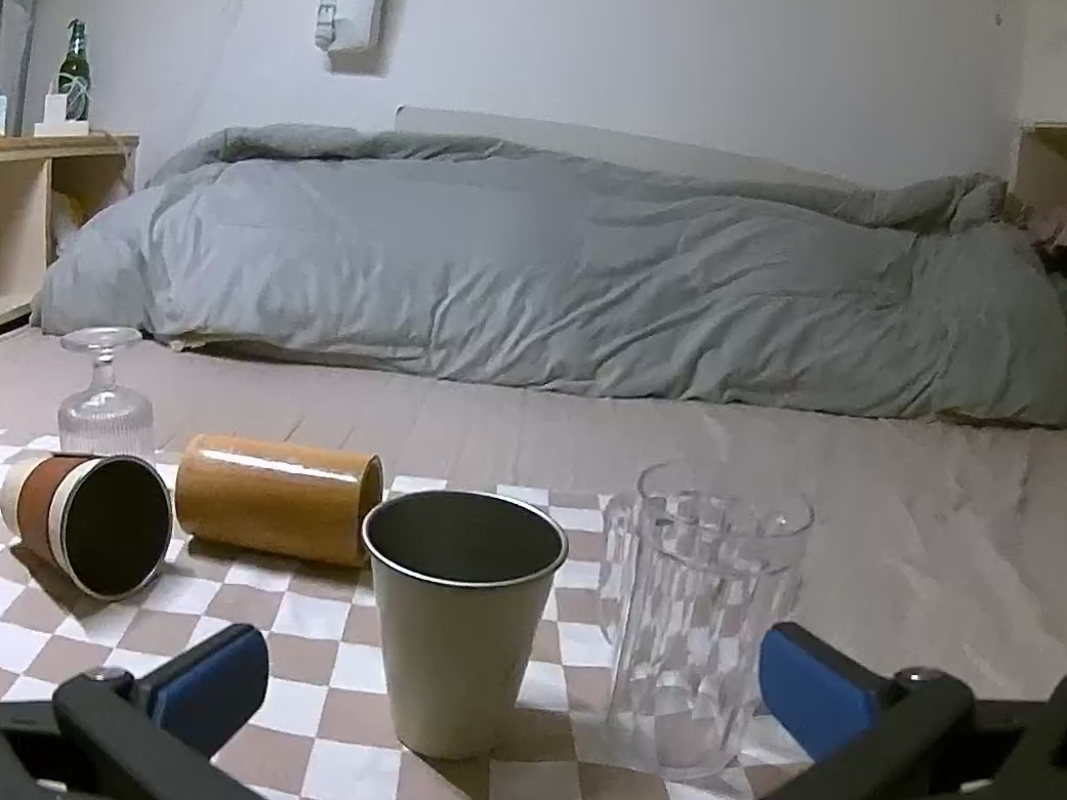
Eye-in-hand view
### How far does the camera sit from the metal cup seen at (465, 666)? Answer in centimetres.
29.4 cm from the camera.

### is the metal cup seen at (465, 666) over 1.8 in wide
yes

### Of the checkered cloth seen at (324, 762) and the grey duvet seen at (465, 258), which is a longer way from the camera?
It would be the grey duvet.

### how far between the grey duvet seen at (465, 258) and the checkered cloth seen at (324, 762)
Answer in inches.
Somewhere around 37.1 in.

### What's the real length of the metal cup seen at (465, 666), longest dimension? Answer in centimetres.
I'd say 11.5 cm.

